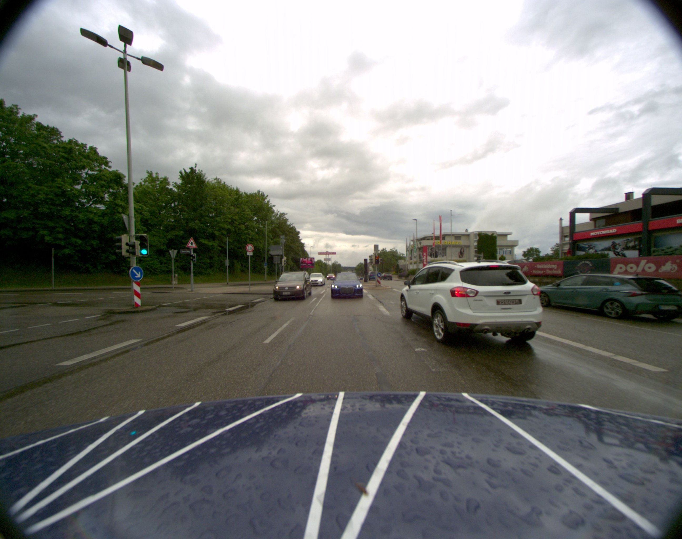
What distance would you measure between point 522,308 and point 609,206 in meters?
42.9

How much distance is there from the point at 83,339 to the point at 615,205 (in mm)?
49418

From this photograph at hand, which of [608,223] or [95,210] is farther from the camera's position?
[608,223]

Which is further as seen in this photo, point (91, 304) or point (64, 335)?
point (91, 304)

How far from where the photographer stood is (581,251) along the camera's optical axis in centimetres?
2975

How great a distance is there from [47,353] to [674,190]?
43.5 m

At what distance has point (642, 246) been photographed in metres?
23.3

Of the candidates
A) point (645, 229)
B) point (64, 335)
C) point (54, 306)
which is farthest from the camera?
point (645, 229)

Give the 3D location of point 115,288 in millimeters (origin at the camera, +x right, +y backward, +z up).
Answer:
(-19504, -20559, -1410)

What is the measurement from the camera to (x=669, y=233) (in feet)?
71.6

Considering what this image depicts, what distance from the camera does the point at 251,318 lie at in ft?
28.2

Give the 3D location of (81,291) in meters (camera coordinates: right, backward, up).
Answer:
(-20.04, -18.39, -1.47)

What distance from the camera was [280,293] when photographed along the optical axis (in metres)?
12.7

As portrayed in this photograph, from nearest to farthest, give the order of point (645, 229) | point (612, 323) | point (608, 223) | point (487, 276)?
1. point (487, 276)
2. point (612, 323)
3. point (645, 229)
4. point (608, 223)

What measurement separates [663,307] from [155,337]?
1369cm

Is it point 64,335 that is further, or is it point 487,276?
point 64,335

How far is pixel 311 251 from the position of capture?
3044 inches

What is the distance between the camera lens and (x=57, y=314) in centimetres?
938

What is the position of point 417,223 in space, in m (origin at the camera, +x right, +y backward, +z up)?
(12.64, -40.15, 8.11)

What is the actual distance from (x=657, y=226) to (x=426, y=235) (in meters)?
50.6

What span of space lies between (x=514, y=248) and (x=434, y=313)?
7880 cm

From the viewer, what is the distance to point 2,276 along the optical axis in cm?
2020

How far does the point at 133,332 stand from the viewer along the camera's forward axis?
6923 millimetres
